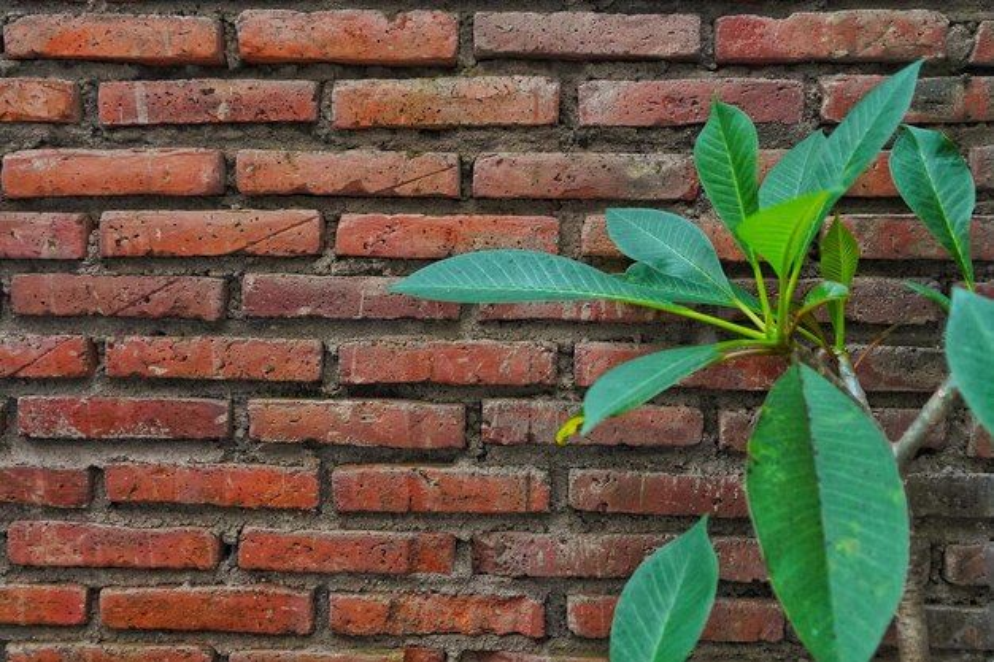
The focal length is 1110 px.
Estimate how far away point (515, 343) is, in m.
1.077
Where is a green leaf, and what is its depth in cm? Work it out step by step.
Location: (937, 189)
Opposite edges: (910, 127), (972, 283)
Size in pixels = sqrt((972 - 910)**2 + (283 - 127)**2) = 168 px
True size ~ 14.0 cm
Depth = focal length * true size / size in pixels = 1110 * 14.0 / 168 = 92.5 cm
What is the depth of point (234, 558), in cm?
109.7
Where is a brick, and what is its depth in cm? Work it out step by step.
Location: (832, 37)
Opposite edges: (715, 40), (947, 34)
Size in pixels = sqrt((947 - 715)**2 + (40 - 34)**2) = 232 px
True size ~ 22.0 cm
Depth = focal length * true size / size in pixels = 1110 * 22.0 / 232 = 105.3 cm
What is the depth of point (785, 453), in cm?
74.0
